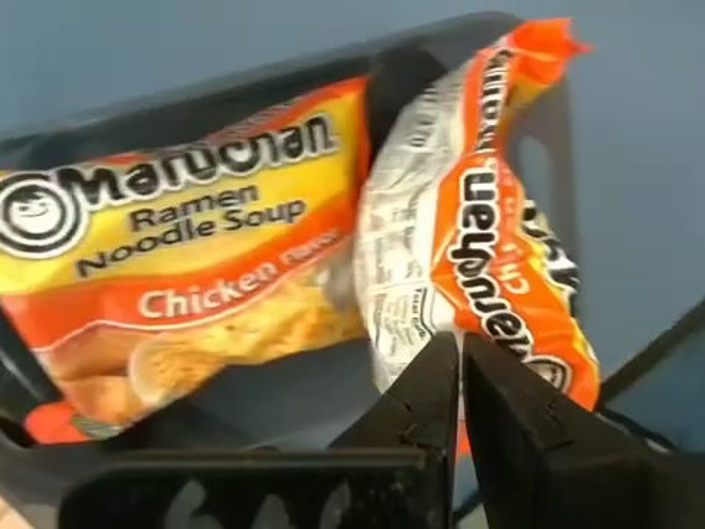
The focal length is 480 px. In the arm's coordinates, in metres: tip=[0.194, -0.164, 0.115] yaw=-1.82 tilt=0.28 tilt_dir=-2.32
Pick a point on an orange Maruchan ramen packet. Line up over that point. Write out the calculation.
Orange Maruchan ramen packet: at (463, 265)
Going straight down, the gripper lands at: (372, 189)
Gap right in the image ≈ 0.004 m
Gap up in the image ≈ 0.017 m (measured in the arm's xy plane; from this camera angle, the point appears below the landing spot)
Image right, in the arm's axes = (cos(yaw), sin(yaw)) = (cos(-1.82), sin(-1.82)) = (-0.247, -0.969)
Image up, in the arm's axes = (-sin(yaw), cos(yaw)) = (0.969, -0.247)
Move = gap right · image right + gap up · image up = 0.004 · (-0.247, -0.969) + 0.017 · (0.969, -0.247) = (0.015, -0.008) m
Goal = tip + move = (0.194, -0.164) + (0.015, -0.008) = (0.209, -0.172) m
Distance to move = √(0.015² + (-0.008)²) = 0.017 m
Already lined up (within 0.02 m)? 0.017 < 0.02, so yes
